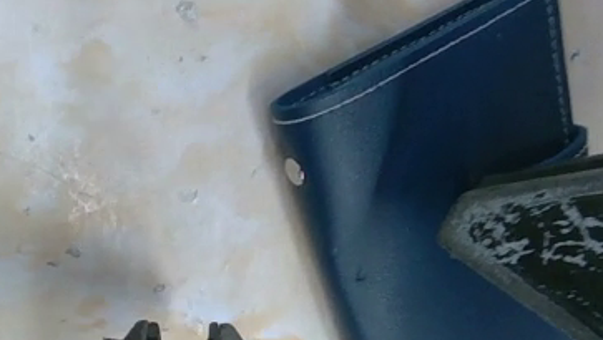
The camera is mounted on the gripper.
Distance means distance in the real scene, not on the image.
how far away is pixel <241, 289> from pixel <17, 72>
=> roughly 7.2 cm
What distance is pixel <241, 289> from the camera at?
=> roughly 16.9 cm
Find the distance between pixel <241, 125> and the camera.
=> roughly 16.2 cm
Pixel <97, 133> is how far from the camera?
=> roughly 14.3 cm
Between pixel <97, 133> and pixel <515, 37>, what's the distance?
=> roughly 10.0 cm
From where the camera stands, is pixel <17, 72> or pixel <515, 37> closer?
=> pixel <17, 72>
